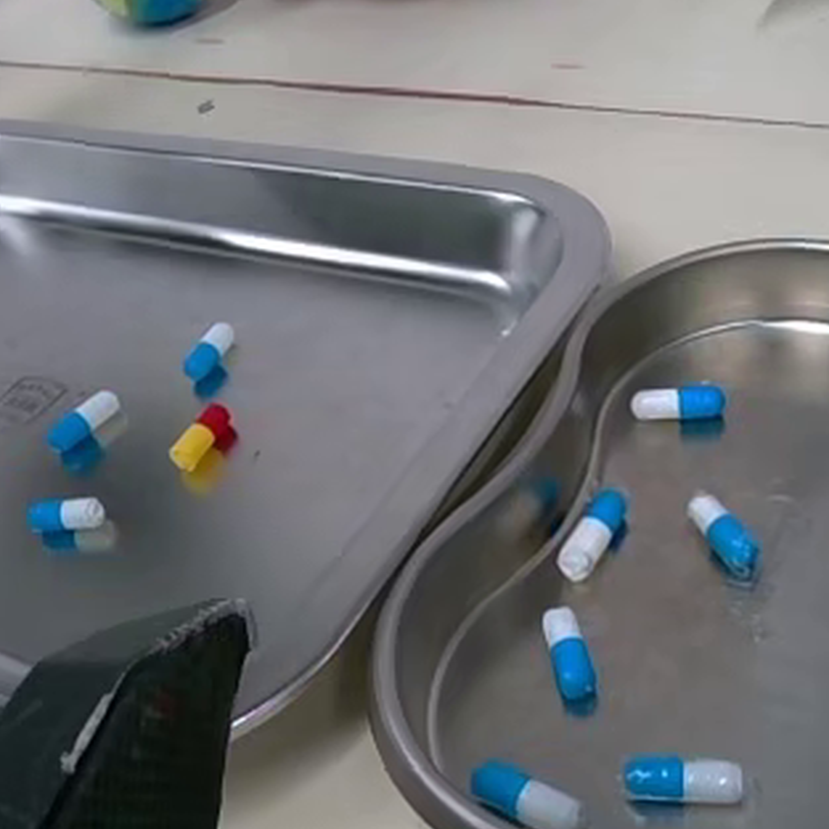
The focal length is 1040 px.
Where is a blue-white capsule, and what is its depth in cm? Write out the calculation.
Position in the image: (658, 780)
Edge pixels: (623, 777), (742, 783)
Span in pixels = sqrt((742 - 623)**2 + (783 - 777)**2) = 119 px
True span ~ 2.1 cm
Depth = focal length * true span / span in pixels = 1040 * 2.1 / 119 = 18.4 cm
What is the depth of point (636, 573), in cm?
21.9
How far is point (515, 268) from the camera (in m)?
0.294
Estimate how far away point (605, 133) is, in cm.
35.5
